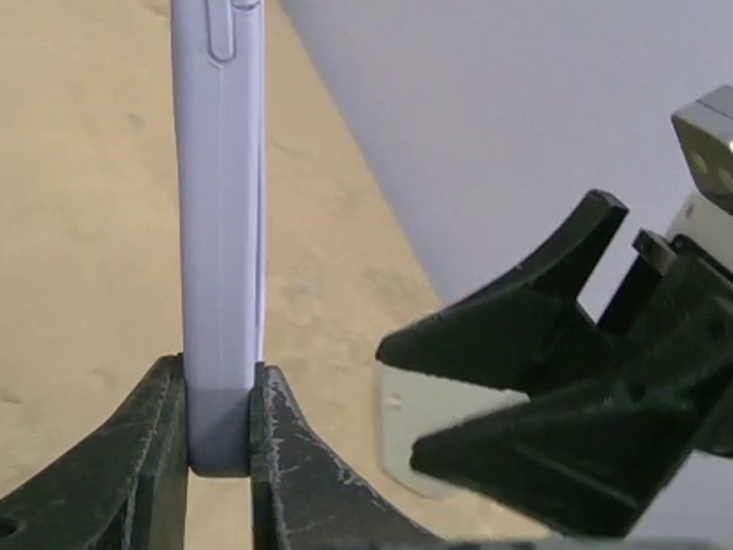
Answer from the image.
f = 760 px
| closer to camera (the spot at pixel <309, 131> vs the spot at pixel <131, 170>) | The spot at pixel <131, 170>. |
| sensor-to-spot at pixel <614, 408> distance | 27.2 cm. |
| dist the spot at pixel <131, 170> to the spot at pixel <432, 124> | 41.1 cm. |
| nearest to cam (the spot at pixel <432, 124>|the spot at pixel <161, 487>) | The spot at pixel <161, 487>. |
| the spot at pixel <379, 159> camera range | 90.7 cm. |
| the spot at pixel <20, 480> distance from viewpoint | 39.6 cm. |
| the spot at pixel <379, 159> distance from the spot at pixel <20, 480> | 60.4 cm. |
